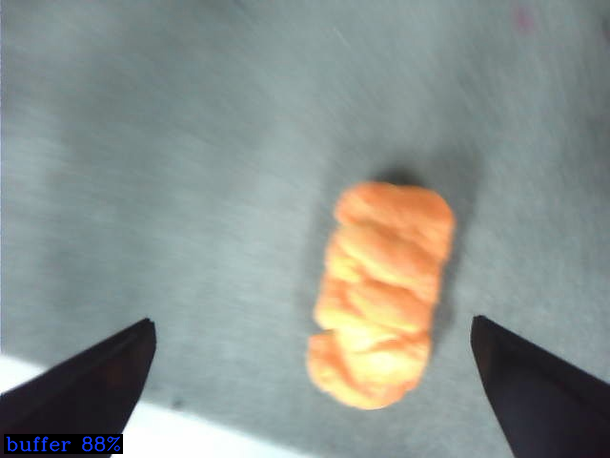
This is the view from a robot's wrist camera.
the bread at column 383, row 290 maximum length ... 11.2 cm
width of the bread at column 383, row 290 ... 5.9 cm
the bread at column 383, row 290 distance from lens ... 20.7 cm
